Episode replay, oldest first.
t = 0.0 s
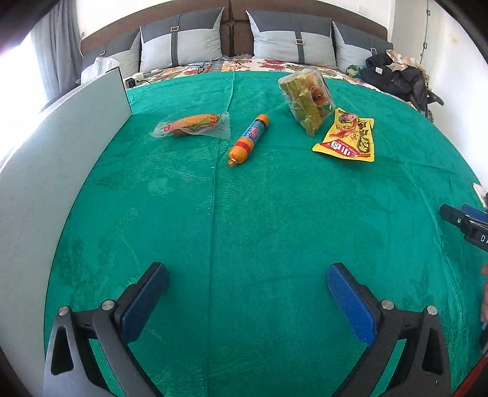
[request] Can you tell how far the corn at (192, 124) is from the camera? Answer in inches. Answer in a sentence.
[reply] In this image, the depth of the corn at (192, 124) is roughly 7.4 in.
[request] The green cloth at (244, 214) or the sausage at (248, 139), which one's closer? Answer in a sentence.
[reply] In the comparison between the sausage at (248, 139) and the green cloth at (244, 214), the closer to the camera is the green cloth.
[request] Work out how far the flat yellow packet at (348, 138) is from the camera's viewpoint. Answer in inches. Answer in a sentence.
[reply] The distance between the lens and the flat yellow packet at (348, 138) is 7.1 in.
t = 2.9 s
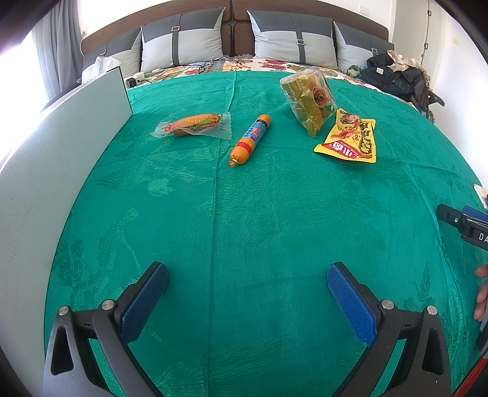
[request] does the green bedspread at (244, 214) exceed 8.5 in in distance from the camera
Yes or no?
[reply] No
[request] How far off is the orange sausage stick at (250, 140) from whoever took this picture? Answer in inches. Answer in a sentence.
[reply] From where the picture was taken, the orange sausage stick at (250, 140) is about 6.7 in away.
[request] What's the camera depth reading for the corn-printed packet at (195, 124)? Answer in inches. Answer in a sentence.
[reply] The corn-printed packet at (195, 124) sits 7.4 in from the camera.
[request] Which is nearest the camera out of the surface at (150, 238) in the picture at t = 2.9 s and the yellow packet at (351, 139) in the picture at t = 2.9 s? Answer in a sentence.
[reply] The surface at (150, 238) in the picture at t = 2.9 s and the yellow packet at (351, 139) in the picture at t = 2.9 s differ in depth, and the closer of them is the surface at (150, 238) in the picture at t = 2.9 s.
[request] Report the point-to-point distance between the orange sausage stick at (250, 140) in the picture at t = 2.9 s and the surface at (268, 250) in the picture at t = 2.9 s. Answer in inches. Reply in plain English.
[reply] Straight-line distance, the orange sausage stick at (250, 140) in the picture at t = 2.9 s to the surface at (268, 250) in the picture at t = 2.9 s: 4.2 in.
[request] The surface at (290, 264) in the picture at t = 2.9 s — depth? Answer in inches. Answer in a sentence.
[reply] Relative to the camera, the surface at (290, 264) in the picture at t = 2.9 s sits at a depth of 4.5 in.
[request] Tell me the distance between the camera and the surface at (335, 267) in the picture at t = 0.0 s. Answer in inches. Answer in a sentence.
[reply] The distance from the camera to the surface at (335, 267) in the picture at t = 0.0 s is 3.9 in.
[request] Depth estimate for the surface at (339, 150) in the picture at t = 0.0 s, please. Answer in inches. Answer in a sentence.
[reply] Seen from the camera, the surface at (339, 150) in the picture at t = 0.0 s lies at a depth of 6.9 in.
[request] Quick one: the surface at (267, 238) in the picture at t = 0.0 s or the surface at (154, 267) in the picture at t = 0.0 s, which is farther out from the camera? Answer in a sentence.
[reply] Comparing the surface at (267, 238) in the picture at t = 0.0 s and the surface at (154, 267) in the picture at t = 0.0 s, the more distant object is the surface at (267, 238) in the picture at t = 0.0 s.
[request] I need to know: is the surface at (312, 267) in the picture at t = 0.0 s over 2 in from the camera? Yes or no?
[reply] Yes
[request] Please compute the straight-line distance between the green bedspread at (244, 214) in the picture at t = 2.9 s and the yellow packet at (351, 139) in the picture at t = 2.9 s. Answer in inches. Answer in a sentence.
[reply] The distance separating the green bedspread at (244, 214) in the picture at t = 2.9 s and the yellow packet at (351, 139) in the picture at t = 2.9 s is roughly 6.0 in.
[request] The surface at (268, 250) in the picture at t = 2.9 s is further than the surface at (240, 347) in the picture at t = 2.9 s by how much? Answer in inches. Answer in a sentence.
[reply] Relative to the camera, the surface at (268, 250) in the picture at t = 2.9 s is deeper than the surface at (240, 347) in the picture at t = 2.9 s by 1.4 in.
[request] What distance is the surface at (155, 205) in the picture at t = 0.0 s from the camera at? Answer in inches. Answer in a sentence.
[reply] Relative to the camera, the surface at (155, 205) in the picture at t = 0.0 s sits at a depth of 5.7 in.
